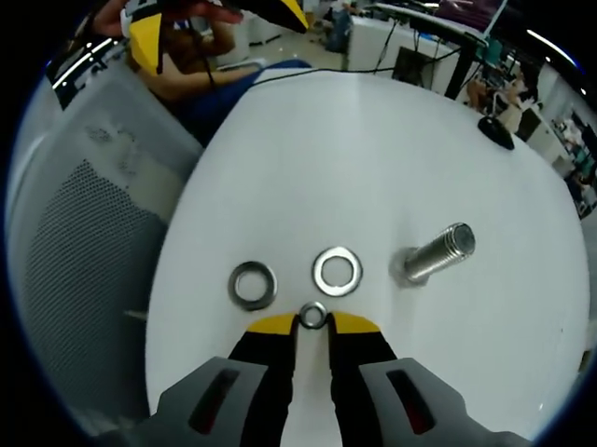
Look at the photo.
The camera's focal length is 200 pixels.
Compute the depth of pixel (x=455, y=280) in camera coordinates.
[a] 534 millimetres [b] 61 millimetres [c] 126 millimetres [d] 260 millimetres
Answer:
c
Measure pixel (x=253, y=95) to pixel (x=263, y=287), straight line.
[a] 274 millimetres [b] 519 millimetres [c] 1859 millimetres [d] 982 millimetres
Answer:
a
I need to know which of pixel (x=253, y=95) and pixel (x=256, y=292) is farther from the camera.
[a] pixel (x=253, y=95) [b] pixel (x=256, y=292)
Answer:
a
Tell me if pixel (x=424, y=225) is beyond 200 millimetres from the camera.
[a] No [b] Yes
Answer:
a
